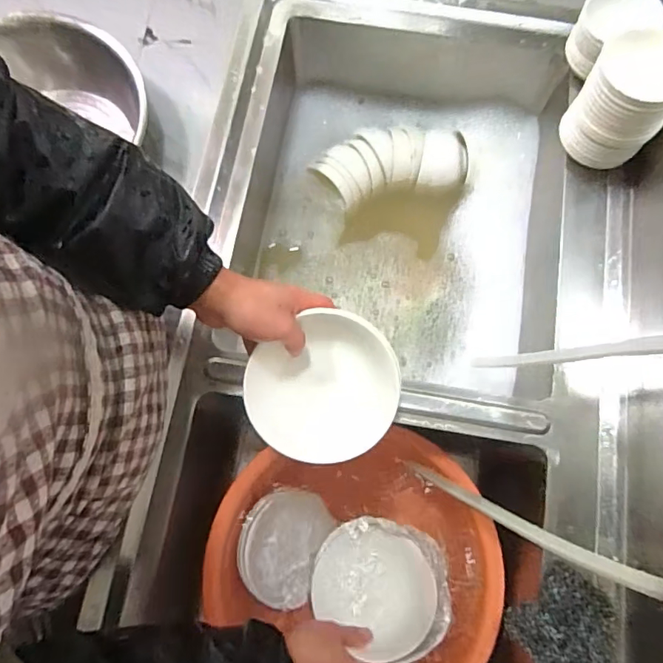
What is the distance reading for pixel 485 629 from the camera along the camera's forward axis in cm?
61.3

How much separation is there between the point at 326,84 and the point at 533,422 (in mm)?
644

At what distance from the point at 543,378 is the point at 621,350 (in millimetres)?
156

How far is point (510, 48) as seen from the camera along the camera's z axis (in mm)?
700

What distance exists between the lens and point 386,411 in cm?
50.0

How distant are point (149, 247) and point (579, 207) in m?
0.535

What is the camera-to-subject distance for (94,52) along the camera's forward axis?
4.591ft

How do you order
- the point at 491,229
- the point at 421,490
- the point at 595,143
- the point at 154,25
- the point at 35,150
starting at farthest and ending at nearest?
the point at 154,25, the point at 491,229, the point at 421,490, the point at 595,143, the point at 35,150

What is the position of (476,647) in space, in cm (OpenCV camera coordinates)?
(17.6, 38.2, 61.2)

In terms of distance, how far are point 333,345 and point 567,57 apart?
0.521 metres

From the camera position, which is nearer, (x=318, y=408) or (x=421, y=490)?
(x=318, y=408)

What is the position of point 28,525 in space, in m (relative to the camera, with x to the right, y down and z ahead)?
(-0.153, 0.098, 0.260)

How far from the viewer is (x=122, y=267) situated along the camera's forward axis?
394 millimetres

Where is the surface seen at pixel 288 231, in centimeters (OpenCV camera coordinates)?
(-6.9, -16.4, 81.2)

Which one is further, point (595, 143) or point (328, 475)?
point (328, 475)

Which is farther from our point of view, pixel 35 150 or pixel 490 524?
pixel 490 524

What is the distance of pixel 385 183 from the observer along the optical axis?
2.753 feet

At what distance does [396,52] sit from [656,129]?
0.397m

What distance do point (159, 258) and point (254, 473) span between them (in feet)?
1.229

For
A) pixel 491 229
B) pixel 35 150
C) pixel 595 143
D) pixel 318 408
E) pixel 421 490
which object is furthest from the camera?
pixel 491 229

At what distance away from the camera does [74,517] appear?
0.405 m

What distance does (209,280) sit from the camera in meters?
0.429

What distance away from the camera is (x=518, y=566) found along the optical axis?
0.611 meters
